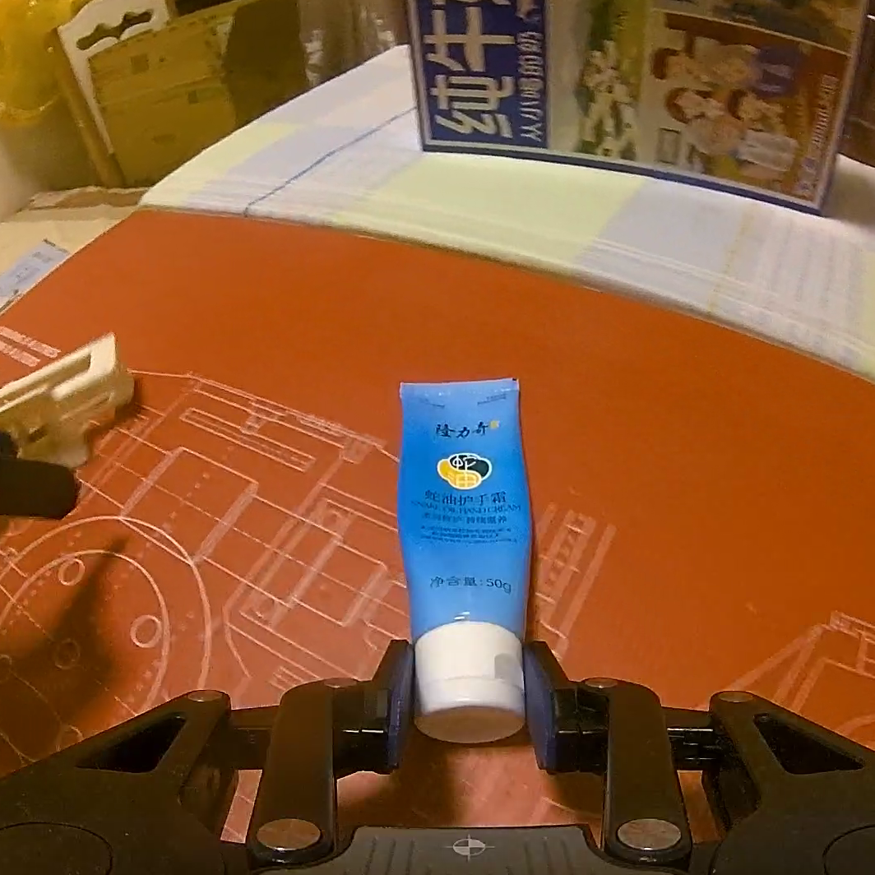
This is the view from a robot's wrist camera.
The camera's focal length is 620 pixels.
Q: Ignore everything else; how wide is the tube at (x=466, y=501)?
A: 3.2cm
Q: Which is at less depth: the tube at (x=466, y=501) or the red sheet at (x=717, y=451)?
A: the tube
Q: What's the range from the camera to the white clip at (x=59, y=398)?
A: 21.4cm
